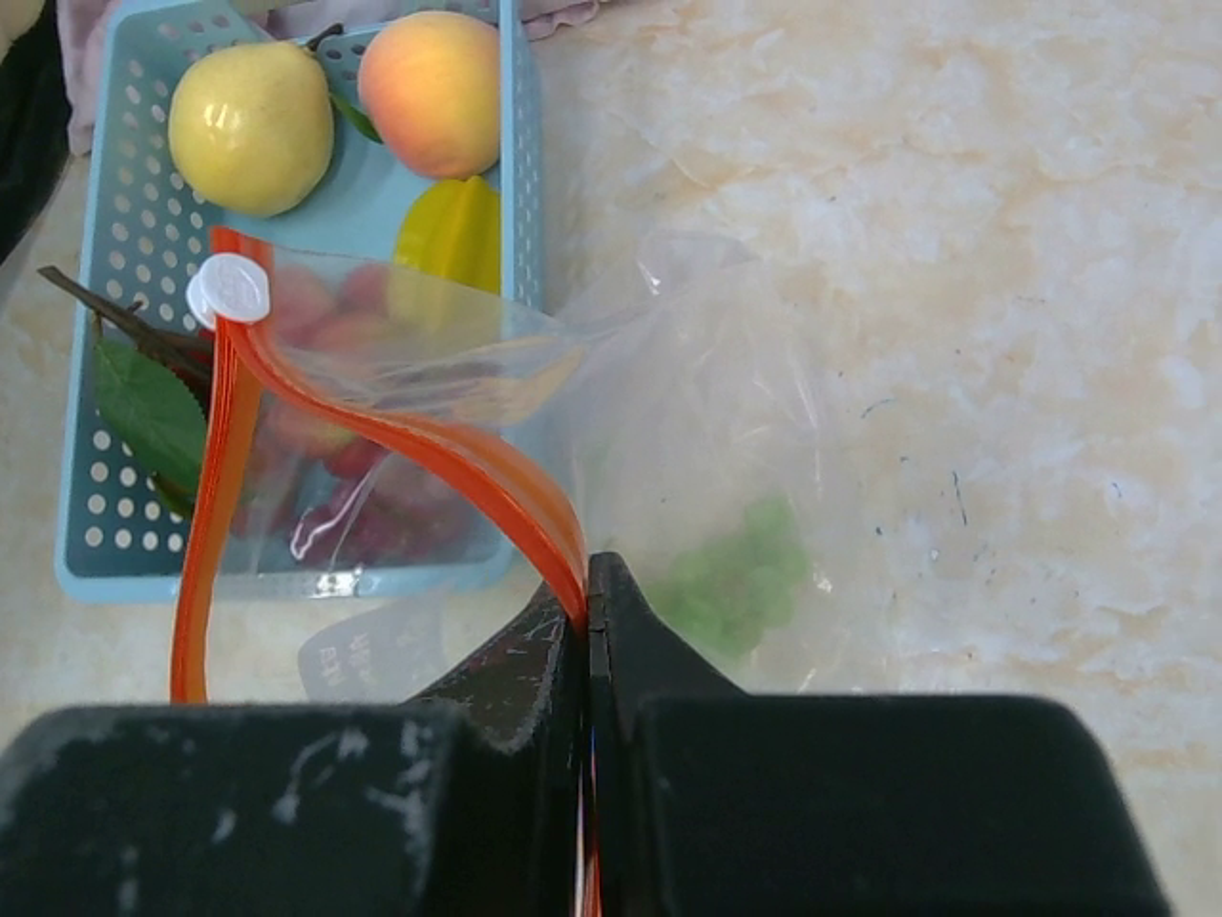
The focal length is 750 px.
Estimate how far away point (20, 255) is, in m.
0.459
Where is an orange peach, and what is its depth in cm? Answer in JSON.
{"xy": [430, 67], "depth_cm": 33.4}
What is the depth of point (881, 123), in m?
0.374
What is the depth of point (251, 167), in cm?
36.8
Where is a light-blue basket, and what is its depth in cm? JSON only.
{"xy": [121, 543], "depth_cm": 34.8}
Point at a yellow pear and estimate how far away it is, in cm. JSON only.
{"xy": [252, 123], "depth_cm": 36.0}
